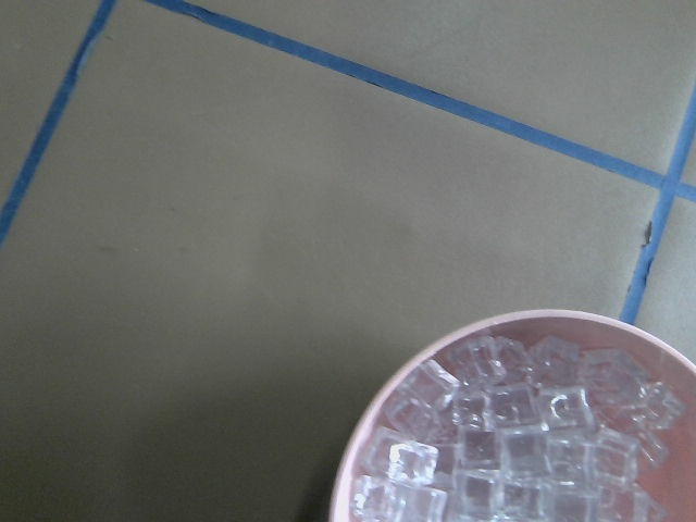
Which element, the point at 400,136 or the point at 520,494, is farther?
the point at 400,136

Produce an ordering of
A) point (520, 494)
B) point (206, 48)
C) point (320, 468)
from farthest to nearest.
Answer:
1. point (206, 48)
2. point (320, 468)
3. point (520, 494)

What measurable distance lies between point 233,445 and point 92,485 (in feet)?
0.302

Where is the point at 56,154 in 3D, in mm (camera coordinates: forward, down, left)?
(335, -70, 196)

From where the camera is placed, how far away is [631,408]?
0.265m

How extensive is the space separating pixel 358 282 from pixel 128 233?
155mm

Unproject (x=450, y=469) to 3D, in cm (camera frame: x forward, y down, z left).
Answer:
(26.7, 11.1, -5.4)

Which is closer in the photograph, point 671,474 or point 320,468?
point 671,474

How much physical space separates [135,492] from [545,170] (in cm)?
34.2

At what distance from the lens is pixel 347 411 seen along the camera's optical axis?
326mm

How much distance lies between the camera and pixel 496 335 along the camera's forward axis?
28.3 centimetres

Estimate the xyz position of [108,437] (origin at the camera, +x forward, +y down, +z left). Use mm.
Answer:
(322, 114, 155)

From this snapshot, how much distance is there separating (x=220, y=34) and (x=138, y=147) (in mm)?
96

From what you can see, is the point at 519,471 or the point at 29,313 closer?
the point at 519,471

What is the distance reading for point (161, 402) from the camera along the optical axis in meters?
0.324

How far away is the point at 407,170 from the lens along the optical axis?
0.340m

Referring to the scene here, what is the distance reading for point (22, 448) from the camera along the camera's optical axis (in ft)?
1.050

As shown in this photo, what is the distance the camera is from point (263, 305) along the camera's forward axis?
1.085ft

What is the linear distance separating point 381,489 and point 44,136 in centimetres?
30.9

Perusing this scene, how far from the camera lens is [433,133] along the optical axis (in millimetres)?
343

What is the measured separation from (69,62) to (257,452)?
290 mm

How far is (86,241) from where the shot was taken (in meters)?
0.331

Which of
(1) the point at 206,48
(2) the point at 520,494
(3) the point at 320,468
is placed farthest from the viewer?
(1) the point at 206,48
